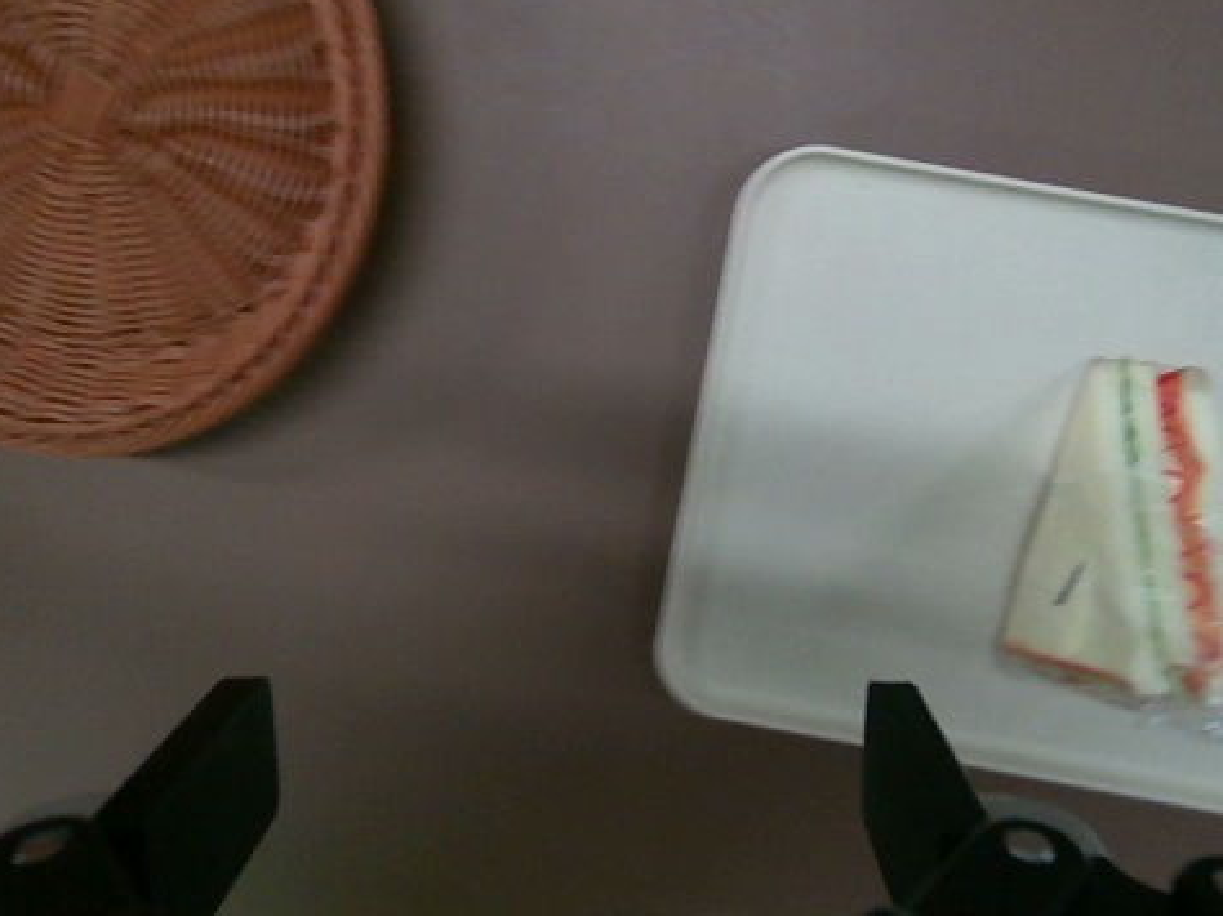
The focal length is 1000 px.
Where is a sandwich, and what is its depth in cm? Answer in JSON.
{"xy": [1131, 566], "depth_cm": 37.1}
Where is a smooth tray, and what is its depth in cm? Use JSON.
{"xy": [852, 385], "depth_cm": 44.2}
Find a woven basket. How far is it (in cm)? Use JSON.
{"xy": [65, 76], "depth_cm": 43.5}
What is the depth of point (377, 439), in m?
0.466
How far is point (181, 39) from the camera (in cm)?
42.6
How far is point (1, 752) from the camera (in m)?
0.516
